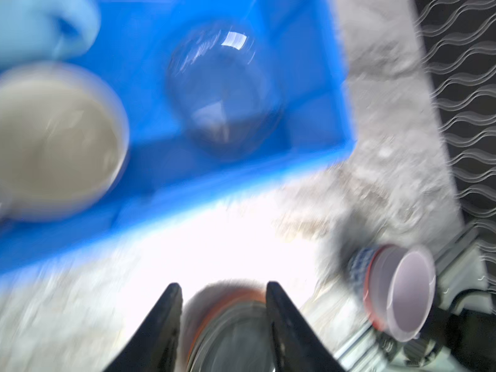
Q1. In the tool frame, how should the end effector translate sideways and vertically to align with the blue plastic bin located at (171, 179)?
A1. left: 0.062 metres and down: 0.028 metres

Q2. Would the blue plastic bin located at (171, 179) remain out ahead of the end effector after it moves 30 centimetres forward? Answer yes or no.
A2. no

